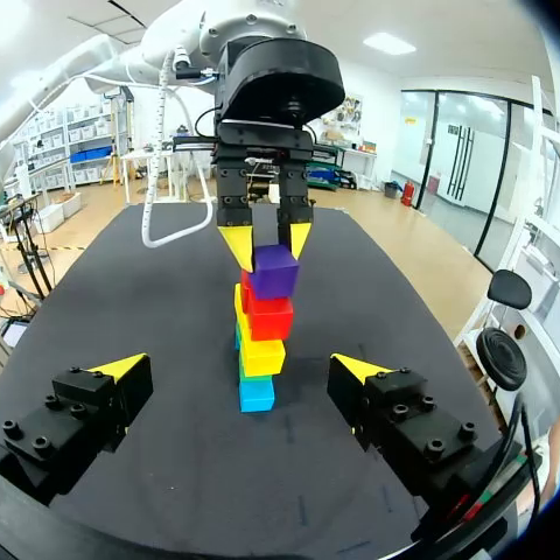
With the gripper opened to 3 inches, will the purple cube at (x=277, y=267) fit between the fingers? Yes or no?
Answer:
yes
